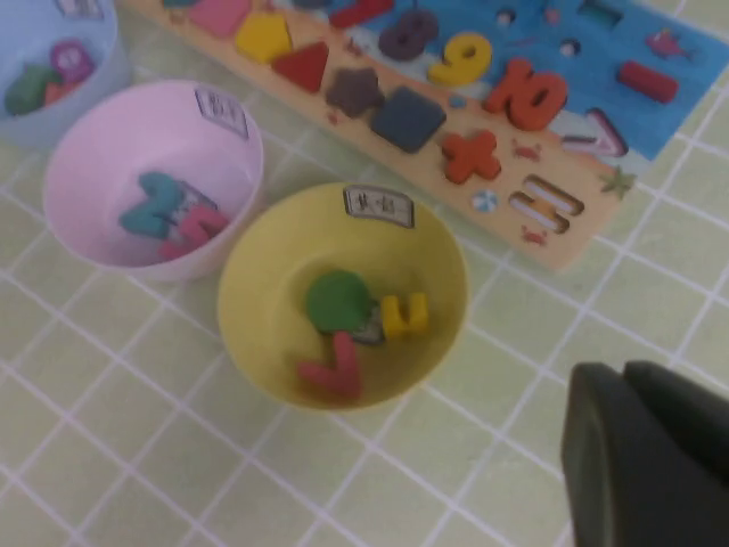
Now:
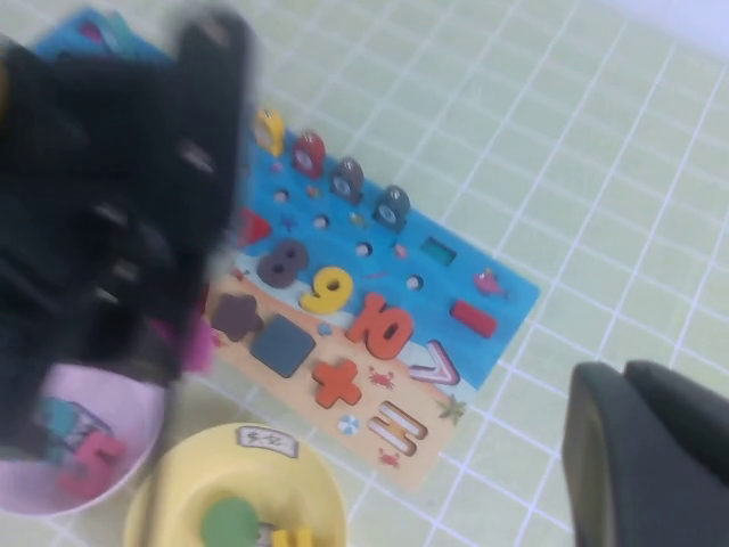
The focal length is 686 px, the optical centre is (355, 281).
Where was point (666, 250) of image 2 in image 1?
out of view
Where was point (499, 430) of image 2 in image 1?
[674, 210]
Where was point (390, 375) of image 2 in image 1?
[537, 147]
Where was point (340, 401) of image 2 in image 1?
[474, 176]
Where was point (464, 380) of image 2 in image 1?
[633, 150]
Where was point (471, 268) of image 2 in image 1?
[642, 28]
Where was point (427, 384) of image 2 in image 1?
[585, 156]
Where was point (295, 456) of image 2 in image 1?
[411, 224]
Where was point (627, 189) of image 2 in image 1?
out of view
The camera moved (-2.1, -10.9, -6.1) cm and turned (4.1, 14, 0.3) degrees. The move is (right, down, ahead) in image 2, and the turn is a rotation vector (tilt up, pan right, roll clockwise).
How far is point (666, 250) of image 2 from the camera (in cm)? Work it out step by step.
Same point in image 1: out of view, so can't triangulate
Depth by eye ≈ 52.7 cm
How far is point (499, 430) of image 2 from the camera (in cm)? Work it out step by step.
Same point in image 1: (674, 210)
Lens distortion: small
With the camera's turn undone = (674, 210) rotated by (-4.1, -14, -0.3) degrees = (486, 262)
Parallax in y = 262 − 430 = -168 px
Pixels from centre = 262 − 281 = -19 px
Depth = (focal length × move down − pixels from centre × move ahead) / parallax = (686 × (-10.9) − (-19) × (-6.1)) / (-168) = (-7477.4 − 115.9) / (-168) = -7593.3 / (-168) = 45.2 cm
